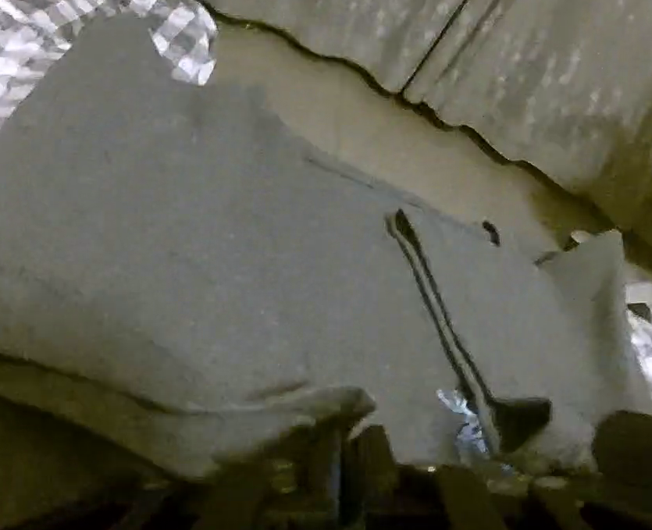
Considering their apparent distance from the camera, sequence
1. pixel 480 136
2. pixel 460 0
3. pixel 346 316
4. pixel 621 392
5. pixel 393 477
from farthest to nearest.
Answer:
pixel 480 136 → pixel 460 0 → pixel 621 392 → pixel 346 316 → pixel 393 477

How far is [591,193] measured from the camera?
1.864 m

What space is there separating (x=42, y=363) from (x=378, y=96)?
1.739 metres

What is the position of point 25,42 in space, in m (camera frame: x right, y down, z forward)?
(-0.164, -0.123, 0.272)

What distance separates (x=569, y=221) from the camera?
1.796 m

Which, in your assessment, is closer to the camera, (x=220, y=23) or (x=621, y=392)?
(x=621, y=392)

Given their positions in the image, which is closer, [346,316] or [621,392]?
[346,316]

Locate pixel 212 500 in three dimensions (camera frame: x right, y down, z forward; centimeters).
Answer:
(-1.8, 3.6, 8.4)

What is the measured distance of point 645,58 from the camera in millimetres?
1586

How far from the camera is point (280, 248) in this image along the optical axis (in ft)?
0.720

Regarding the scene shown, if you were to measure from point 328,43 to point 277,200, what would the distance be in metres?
1.580

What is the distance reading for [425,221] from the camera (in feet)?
0.962

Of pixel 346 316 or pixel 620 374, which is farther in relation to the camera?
pixel 620 374

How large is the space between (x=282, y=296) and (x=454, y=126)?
182.7cm

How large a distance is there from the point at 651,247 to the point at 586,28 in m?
0.736

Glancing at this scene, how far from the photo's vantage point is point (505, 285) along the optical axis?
0.291m

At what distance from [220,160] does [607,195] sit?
6.158 ft

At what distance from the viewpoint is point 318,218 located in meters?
0.253

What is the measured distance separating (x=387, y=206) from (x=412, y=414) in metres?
0.132

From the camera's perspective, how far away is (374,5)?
1.613 meters

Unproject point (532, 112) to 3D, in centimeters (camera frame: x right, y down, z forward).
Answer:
(65.0, -49.5, 173.7)

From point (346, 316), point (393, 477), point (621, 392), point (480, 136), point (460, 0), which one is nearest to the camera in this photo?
point (393, 477)

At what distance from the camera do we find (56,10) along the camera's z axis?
31.5 centimetres
